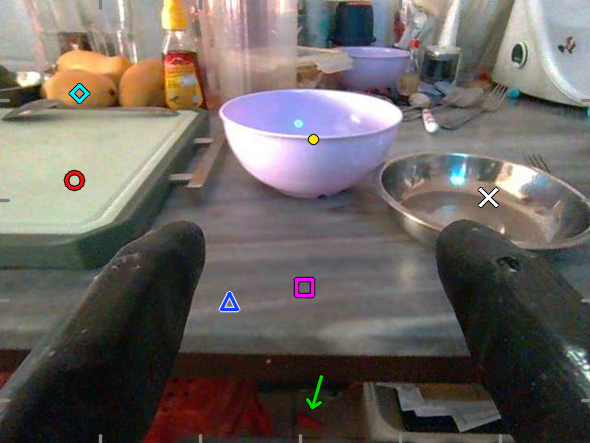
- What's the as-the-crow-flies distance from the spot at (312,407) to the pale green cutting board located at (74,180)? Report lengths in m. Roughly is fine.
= 0.78
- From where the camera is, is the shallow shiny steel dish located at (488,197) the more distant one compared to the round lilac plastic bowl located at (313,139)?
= yes
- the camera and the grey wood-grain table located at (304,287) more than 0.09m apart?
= yes
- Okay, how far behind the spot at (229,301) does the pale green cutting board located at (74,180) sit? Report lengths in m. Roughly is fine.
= 0.08
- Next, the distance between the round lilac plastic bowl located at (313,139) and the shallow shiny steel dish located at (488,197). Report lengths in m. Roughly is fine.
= 0.15
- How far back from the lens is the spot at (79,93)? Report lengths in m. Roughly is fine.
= 0.45
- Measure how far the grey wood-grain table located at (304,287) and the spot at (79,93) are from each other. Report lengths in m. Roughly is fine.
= 0.41
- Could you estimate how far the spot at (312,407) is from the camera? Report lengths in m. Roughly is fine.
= 0.88
